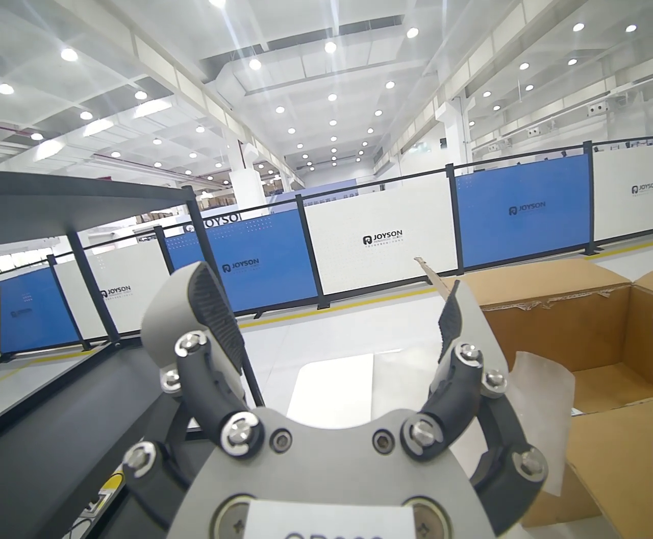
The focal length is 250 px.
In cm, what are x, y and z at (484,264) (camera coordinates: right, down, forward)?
(159.2, -5.5, 252.8)

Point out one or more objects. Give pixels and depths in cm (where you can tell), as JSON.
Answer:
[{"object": "crumpled clear plastic bag", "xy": [541, 388]}, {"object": "box", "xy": [560, 305], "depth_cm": 39.7}, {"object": "black rack", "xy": [77, 397], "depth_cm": 45.3}]

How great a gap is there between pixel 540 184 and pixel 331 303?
2437mm

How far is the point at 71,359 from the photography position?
243.9 cm

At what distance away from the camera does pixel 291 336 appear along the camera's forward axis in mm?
2100

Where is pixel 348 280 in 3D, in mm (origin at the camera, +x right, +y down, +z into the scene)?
(167, 116, 2560)

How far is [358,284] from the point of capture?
2570mm

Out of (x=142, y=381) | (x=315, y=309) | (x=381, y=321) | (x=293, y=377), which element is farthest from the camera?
(x=315, y=309)

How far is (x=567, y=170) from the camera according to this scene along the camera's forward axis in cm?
229.0

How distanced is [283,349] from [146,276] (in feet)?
5.852

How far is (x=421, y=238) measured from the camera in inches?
96.59

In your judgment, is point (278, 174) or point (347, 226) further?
point (278, 174)

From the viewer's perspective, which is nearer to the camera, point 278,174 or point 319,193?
point 319,193

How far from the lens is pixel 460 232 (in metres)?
2.441

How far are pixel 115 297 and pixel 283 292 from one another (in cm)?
186.0

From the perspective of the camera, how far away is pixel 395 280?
8.421ft

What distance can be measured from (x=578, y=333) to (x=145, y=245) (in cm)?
314.5

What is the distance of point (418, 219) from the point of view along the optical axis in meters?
2.406
